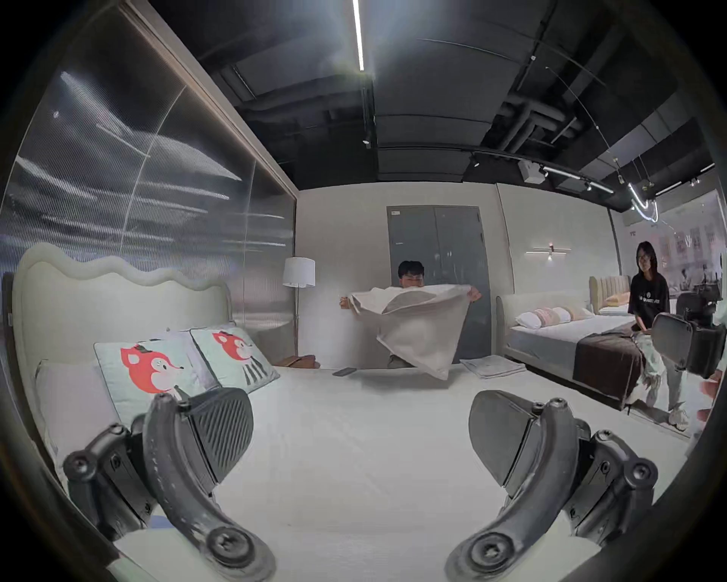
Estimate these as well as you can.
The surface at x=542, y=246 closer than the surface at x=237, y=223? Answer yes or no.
No
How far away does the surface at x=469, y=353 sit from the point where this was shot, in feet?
Around 9.1 ft.
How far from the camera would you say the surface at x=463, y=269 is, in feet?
About 9.4 ft.
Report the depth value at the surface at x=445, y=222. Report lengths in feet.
9.6 ft or so.
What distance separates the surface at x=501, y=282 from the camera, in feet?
Close to 9.2 ft.
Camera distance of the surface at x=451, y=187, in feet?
9.7 ft, roughly.
